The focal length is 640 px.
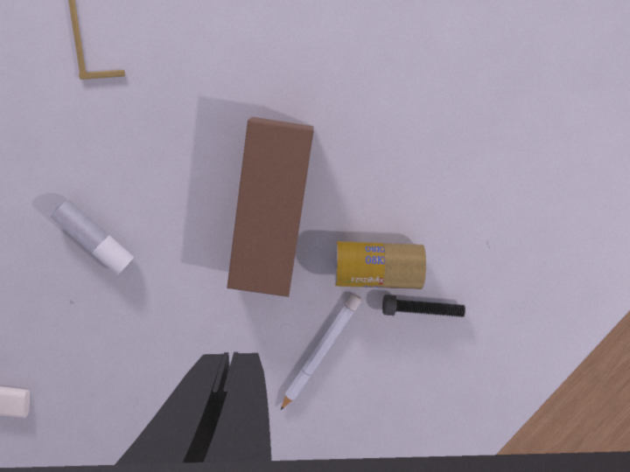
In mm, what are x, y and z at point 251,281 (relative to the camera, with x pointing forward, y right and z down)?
(352, -35, 25)

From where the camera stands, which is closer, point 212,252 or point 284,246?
point 284,246

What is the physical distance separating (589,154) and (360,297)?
156 millimetres

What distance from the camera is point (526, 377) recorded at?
1.310ft

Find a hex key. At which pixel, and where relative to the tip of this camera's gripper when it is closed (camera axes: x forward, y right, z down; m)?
[80,51], offset (0.202, -0.109, -0.134)

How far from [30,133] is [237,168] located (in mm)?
118

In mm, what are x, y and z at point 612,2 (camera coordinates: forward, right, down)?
(346, 161, -127)

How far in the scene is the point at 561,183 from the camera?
37.0 cm

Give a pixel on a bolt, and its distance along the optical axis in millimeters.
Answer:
[420, 307], 378 millimeters

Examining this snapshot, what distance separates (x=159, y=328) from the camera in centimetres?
39.0

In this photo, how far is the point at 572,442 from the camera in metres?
1.242

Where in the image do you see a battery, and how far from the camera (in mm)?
[380, 265], 354 mm

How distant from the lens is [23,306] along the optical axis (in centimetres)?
38.6

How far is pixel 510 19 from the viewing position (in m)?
0.347

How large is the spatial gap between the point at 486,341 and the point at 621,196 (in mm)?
117

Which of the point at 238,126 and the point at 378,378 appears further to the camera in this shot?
the point at 378,378

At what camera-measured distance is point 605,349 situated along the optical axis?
119.5 centimetres

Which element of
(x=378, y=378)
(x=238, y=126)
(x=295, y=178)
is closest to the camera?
(x=295, y=178)

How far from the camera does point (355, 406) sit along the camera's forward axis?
40.3 centimetres

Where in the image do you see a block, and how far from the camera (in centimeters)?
(269, 205), 34.2 centimeters

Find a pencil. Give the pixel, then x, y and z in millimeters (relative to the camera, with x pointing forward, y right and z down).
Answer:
(321, 349), at (387, 4, 69)

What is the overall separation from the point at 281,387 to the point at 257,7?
22.6cm
